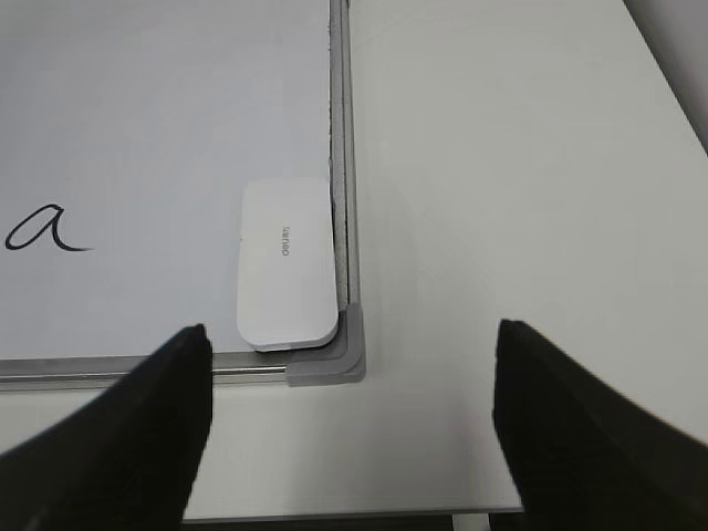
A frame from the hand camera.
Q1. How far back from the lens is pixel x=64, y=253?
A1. About 35.5 cm from the camera.

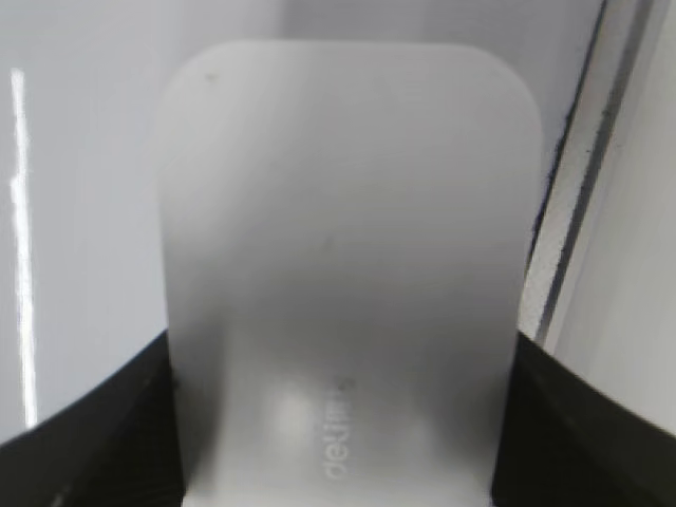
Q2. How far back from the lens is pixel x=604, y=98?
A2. About 17.2 cm from the camera.

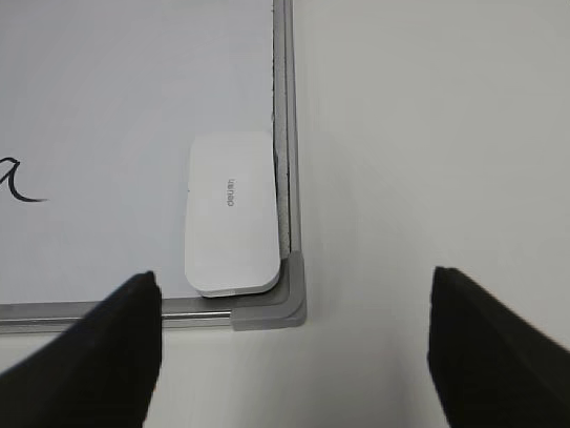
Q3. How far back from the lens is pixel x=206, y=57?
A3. About 42.9 cm from the camera.

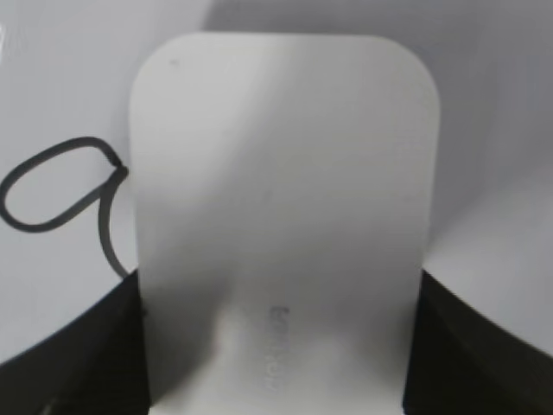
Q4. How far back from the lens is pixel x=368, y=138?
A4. About 8.3 cm from the camera.

